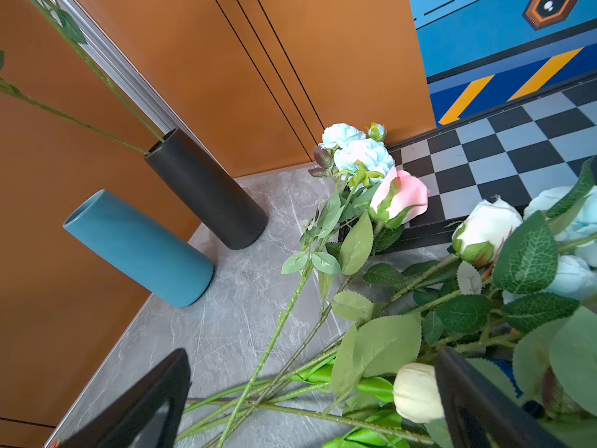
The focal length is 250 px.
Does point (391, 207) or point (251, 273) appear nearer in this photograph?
point (391, 207)

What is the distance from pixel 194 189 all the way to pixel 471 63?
43.6cm

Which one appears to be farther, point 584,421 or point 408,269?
point 408,269

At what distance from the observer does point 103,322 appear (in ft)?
1.903

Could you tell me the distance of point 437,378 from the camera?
9.5cm

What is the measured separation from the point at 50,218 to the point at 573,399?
2.469ft

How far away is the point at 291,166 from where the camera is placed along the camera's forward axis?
25.36 inches

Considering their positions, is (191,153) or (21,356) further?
(21,356)

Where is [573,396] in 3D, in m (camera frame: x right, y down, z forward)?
(0.125, 0.073, 0.109)

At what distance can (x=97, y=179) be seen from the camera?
585 mm

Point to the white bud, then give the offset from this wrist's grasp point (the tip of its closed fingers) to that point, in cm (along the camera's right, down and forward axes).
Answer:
(416, 391), offset (7.4, 5.7, 7.1)

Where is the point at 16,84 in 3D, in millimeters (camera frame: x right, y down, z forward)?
(-529, -245, 495)

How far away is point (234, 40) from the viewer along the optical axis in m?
0.451

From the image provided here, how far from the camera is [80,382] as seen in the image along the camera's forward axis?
1.786 ft

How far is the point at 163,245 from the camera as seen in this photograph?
1.374ft

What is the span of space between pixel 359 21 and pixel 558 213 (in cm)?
32.9

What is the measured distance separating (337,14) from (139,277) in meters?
0.476

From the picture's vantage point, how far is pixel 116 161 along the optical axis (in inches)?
24.12
